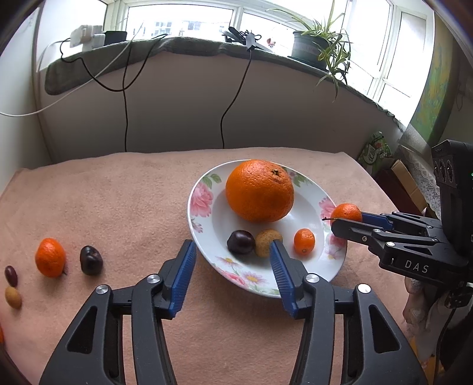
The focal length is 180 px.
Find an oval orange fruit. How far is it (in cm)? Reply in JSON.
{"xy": [258, 187], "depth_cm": 16.6}
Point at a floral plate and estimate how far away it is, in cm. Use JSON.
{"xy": [212, 221], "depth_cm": 17.7}
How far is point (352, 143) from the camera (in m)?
0.620
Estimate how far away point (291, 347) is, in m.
0.110
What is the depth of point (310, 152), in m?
0.370
